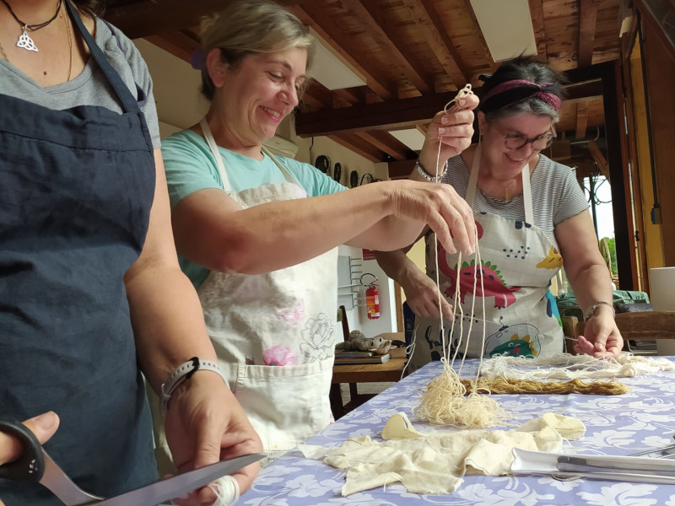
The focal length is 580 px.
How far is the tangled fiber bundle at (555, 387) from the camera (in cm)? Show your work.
Edges: (463, 384), (627, 387)
Real size ≈ 38.6 cm
Size in pixels = √((627 - 463)² + (387 - 384)²) = 164 px
Depth = focal length · real size / size in pixels = 580 · 38.6 / 164 = 136.5 cm
